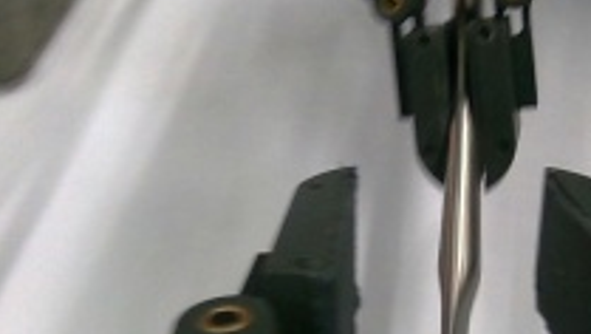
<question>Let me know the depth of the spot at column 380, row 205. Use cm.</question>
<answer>It's about 20.2 cm away.</answer>
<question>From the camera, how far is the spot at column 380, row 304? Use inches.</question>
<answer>That's 7.1 in.</answer>
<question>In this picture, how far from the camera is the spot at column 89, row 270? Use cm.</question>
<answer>It's 20.2 cm away.</answer>
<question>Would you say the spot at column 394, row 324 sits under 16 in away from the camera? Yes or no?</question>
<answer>Yes</answer>
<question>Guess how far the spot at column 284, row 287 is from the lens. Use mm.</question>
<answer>Approximately 72 mm.</answer>
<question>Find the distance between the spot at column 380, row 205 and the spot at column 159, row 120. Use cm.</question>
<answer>Roughly 9.1 cm in a straight line.</answer>
